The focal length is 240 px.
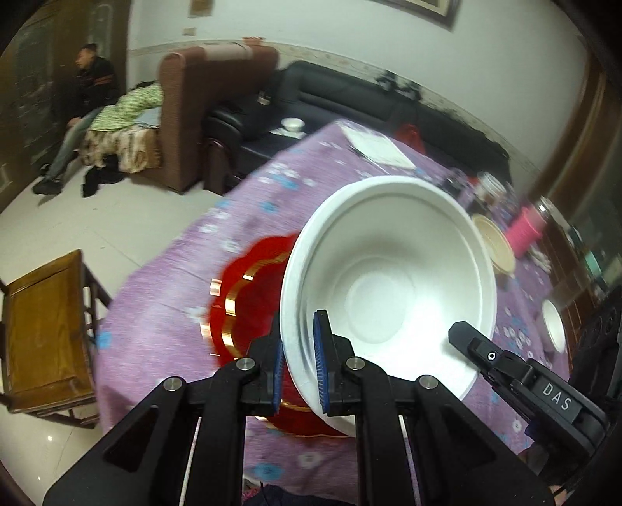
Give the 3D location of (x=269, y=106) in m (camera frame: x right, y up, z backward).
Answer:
(-0.190, 0.964, -1.334)

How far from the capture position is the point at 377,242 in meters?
0.16

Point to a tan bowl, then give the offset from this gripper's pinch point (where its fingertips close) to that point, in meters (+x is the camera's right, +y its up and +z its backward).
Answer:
(495, 243), offset (0.445, 0.061, -0.278)

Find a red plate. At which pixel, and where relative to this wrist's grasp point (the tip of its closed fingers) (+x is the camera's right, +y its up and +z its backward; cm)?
(248, 296), offset (-4.6, -0.3, -8.6)

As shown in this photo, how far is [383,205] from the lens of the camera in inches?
5.71

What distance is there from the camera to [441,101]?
122.5cm

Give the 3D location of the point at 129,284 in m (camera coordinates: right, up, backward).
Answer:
(-0.184, -0.032, -0.211)

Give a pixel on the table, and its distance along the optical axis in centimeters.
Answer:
(163, 318), 19.7 centimeters

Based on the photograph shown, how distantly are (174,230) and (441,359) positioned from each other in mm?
1353

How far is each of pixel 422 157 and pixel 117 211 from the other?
1660 mm

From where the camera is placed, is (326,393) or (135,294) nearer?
(326,393)

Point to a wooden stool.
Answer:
(42, 331)

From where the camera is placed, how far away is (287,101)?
1362mm

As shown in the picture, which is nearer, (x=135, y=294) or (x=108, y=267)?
(x=135, y=294)

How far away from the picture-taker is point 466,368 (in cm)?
12.0

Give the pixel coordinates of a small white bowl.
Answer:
(553,325)

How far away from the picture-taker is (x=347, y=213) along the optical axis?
0.14m

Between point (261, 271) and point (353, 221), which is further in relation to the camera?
point (261, 271)

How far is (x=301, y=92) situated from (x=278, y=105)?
0.18 meters

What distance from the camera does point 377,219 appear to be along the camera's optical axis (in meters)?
0.15

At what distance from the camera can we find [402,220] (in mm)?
151

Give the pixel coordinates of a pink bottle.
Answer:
[529,229]

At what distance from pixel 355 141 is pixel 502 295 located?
0.52 metres
